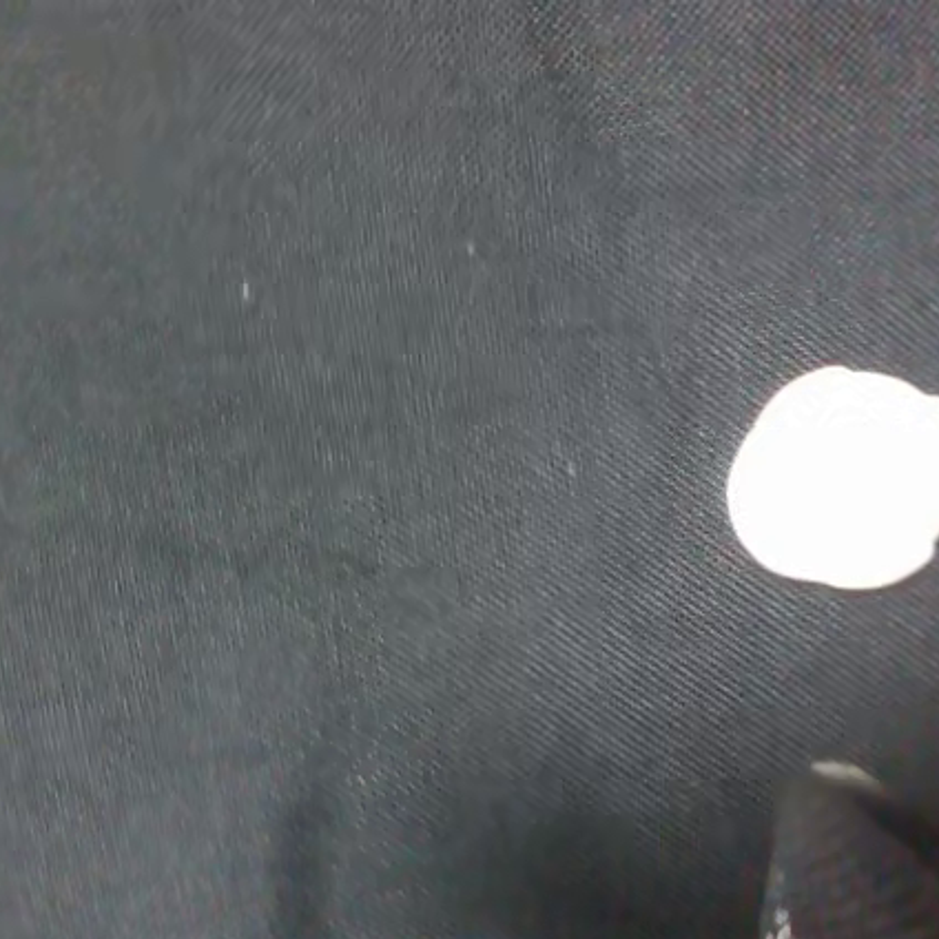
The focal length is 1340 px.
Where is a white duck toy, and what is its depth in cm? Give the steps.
Pixel: (858, 466)
Edge pixels: (824, 583), (896, 380)
Span in pixels = √((896 − 824)² + (583 − 380)²) = 215 px
Real span ≈ 4.4 cm
Depth = focal length × real span / span in pixels = 1340 × 4.4 / 215 = 27.4 cm
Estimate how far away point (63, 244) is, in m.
0.304
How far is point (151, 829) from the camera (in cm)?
30.6
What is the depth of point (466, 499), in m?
0.305
